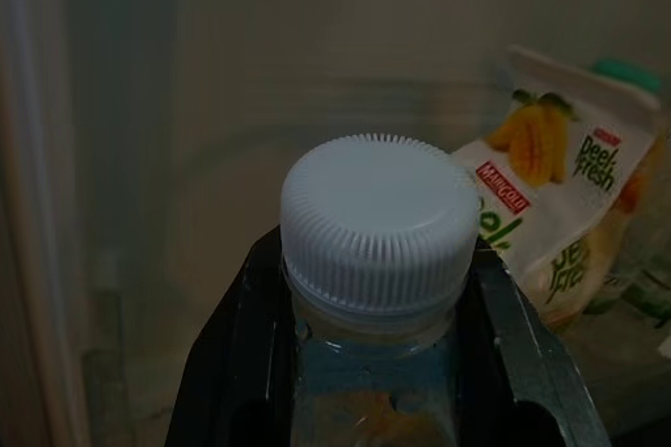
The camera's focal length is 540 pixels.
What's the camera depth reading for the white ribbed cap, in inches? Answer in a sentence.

From the lens, the white ribbed cap is about 2.8 inches away.

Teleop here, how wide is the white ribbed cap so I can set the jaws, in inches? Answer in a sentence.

The span of the white ribbed cap from edge to edge is 1.0 inches.

